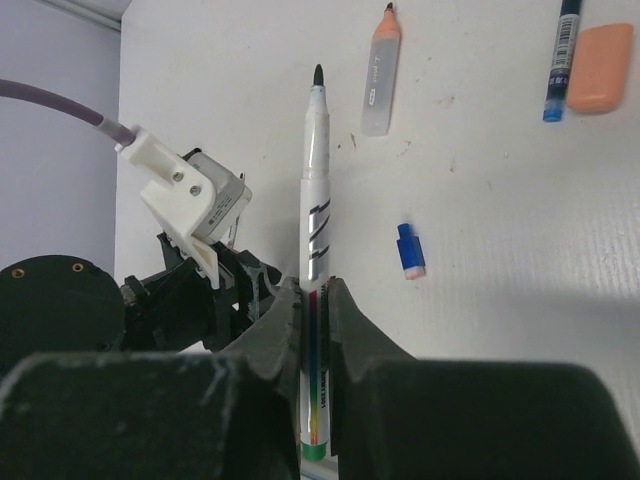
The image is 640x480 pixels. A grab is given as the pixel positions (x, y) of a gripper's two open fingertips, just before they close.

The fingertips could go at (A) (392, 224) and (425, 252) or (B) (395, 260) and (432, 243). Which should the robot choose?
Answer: B

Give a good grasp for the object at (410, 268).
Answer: [[393, 257], [434, 243]]

